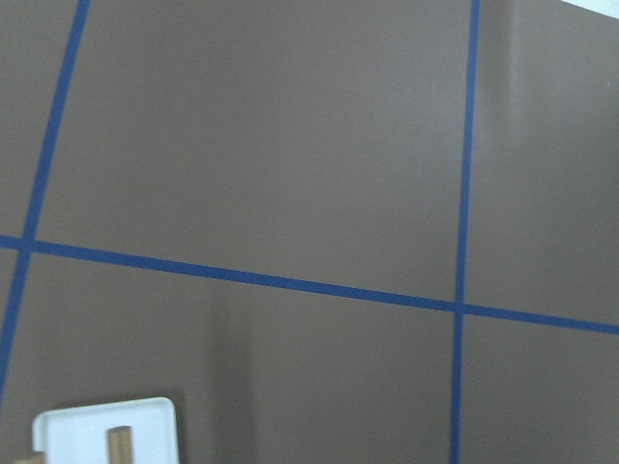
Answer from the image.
**Question:** Need depth of point 431,299 from the camera. Measure in cm.
**Answer:** 44.9 centimeters

**Question:** Distance from point 220,69 to point 149,204 (cm)?
**Answer:** 14.8 centimeters

**Question:** For the log: distance between point 609,400 and point 421,298 (cm)?
**Answer:** 24.2 centimeters

**Question:** Estimate the distance that separates point 431,299 and point 407,208. Measure in cm.
**Answer:** 9.4 centimeters

**Question:** Can you tell how far point 407,208 is from the camera (cm)?
**Answer:** 45.8 centimeters

